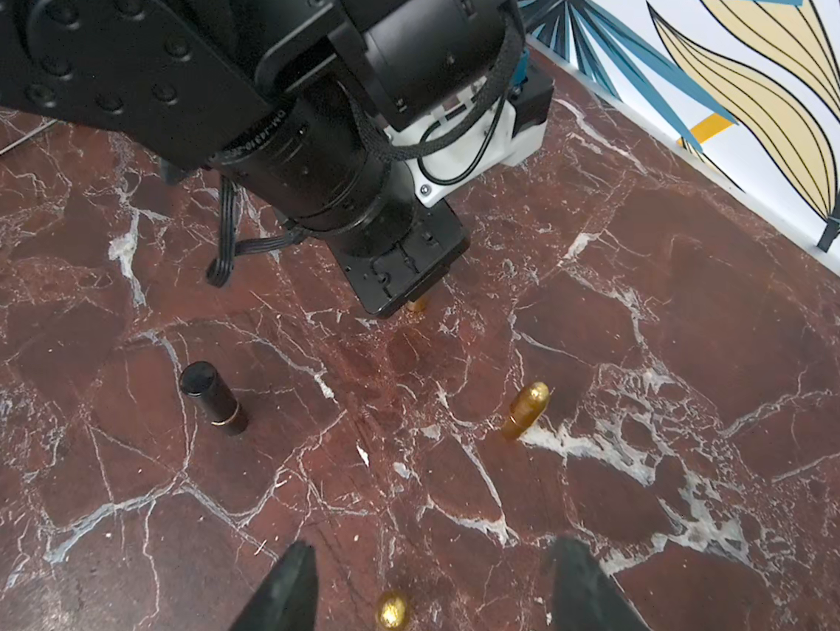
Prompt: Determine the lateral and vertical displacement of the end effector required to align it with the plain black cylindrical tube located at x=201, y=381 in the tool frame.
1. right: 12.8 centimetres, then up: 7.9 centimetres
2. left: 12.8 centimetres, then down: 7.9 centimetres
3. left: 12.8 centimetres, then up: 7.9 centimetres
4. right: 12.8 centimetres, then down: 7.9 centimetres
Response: 2

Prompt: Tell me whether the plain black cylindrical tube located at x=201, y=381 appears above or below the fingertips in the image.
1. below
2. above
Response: 2

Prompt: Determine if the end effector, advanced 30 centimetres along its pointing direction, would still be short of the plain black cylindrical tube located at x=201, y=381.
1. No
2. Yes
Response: 1

